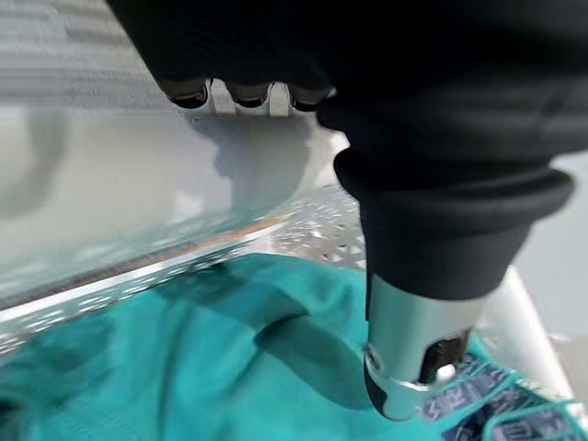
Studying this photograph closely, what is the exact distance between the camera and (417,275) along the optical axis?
6.6 centimetres

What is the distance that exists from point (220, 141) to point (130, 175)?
0.037 meters

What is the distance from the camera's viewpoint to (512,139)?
50mm

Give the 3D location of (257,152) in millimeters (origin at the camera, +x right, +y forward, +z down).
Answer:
(-19, 127, -38)

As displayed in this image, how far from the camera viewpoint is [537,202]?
0.054 m

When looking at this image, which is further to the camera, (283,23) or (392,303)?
(392,303)

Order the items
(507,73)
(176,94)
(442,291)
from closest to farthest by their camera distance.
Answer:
1. (507,73)
2. (442,291)
3. (176,94)

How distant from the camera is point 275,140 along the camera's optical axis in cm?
13.0

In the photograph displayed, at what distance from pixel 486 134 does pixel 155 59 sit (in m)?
0.080

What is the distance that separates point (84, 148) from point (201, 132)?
0.129ft

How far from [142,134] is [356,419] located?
13.6 cm

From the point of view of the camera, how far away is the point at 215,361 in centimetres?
13.1

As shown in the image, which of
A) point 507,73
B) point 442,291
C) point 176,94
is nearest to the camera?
point 507,73

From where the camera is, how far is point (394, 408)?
0.094 m

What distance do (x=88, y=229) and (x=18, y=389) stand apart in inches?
3.28

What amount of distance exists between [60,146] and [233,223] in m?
0.067

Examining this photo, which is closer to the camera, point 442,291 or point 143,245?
point 442,291

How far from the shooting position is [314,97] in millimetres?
111

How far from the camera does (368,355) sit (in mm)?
92

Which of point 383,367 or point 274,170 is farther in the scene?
point 274,170

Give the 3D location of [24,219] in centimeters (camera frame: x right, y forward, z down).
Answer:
(-8.3, 8.7, -0.5)

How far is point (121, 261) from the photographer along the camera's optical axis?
114 millimetres

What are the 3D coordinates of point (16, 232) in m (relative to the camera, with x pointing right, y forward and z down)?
(-0.085, 0.086, -0.001)
